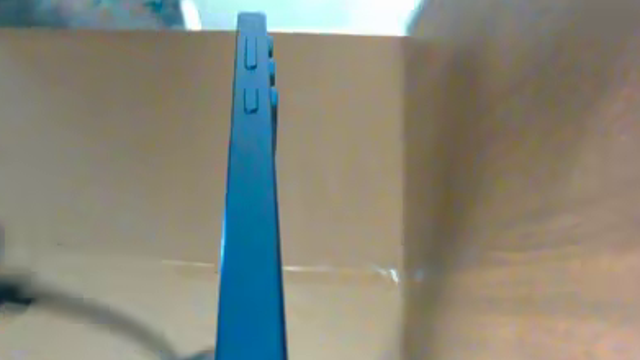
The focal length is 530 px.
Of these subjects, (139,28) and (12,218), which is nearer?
(12,218)

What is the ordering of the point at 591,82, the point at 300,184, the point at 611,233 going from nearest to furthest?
the point at 611,233, the point at 591,82, the point at 300,184

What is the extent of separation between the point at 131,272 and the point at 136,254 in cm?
2.8

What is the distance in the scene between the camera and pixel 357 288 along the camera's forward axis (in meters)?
0.814

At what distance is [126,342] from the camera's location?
759 mm

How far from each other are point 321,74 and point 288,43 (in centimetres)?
7.5

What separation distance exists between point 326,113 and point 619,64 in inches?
20.91

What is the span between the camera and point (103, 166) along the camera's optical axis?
0.811 metres

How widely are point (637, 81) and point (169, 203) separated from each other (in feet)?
2.069

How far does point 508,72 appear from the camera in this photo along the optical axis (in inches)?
20.96

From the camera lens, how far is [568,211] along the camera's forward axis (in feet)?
1.362

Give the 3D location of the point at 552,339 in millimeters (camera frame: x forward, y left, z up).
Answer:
(421, -178, -124)

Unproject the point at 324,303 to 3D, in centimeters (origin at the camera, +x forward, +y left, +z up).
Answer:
(80.7, -0.6, -18.9)

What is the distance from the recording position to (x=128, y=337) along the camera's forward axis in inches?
29.92

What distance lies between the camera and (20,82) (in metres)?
0.834

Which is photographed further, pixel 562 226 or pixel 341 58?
pixel 341 58

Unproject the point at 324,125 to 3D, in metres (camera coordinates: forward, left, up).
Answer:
(0.867, -0.005, 0.086)

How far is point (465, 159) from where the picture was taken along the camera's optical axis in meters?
0.621

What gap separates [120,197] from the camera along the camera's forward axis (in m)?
0.803

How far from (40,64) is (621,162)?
2.718ft

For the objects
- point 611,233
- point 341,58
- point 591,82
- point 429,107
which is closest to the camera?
point 611,233

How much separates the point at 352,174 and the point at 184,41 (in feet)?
1.148

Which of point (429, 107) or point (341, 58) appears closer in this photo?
point (429, 107)
